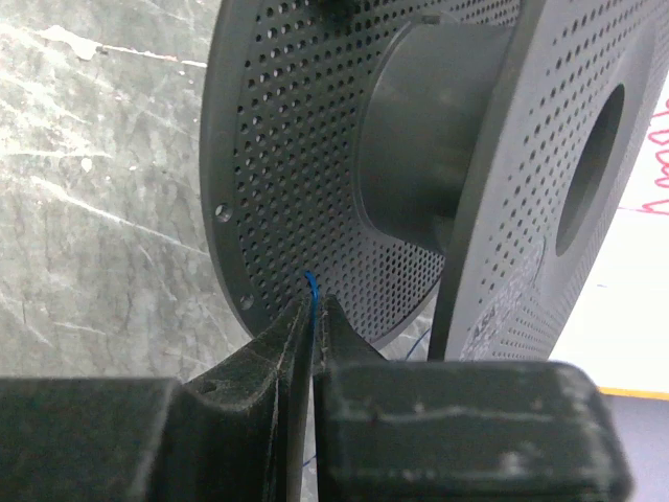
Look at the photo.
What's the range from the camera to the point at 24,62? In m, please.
About 0.288 m
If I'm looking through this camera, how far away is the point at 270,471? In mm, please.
About 63 mm
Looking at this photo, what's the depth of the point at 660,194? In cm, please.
About 42.8 cm
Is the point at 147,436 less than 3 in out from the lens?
Yes
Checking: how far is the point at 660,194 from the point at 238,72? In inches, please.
About 18.3 in
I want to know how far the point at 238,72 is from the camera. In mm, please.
About 101 mm
